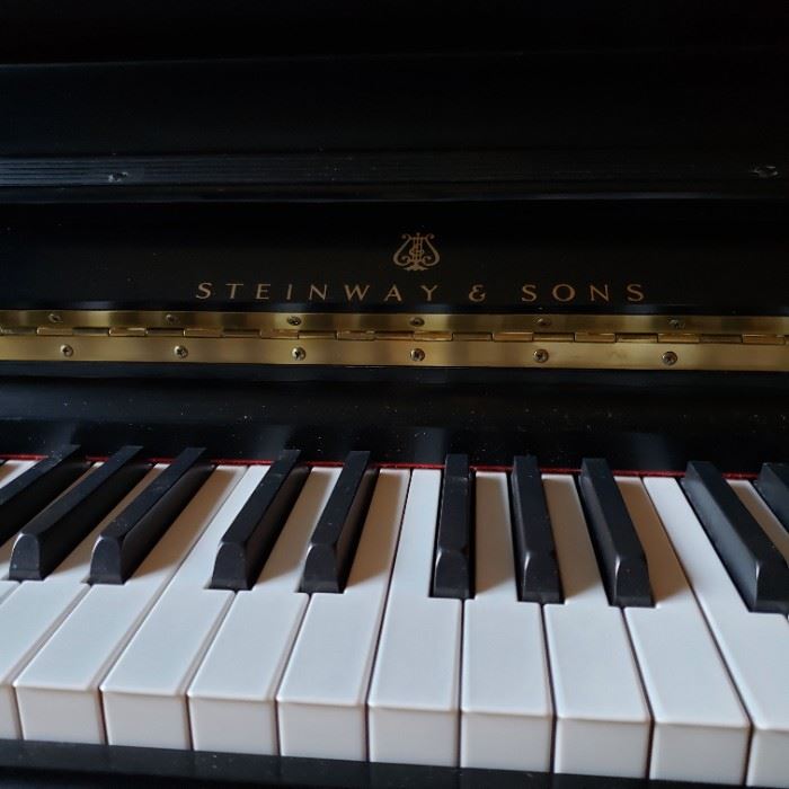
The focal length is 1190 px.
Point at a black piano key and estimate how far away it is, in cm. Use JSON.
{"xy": [738, 540], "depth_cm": 41.7}
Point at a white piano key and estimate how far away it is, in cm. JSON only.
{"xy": [682, 666], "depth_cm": 37.3}
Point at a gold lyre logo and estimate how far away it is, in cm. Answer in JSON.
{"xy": [416, 253], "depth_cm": 49.3}
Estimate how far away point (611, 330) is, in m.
0.481
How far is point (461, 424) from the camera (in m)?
0.495
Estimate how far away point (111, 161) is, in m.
0.489
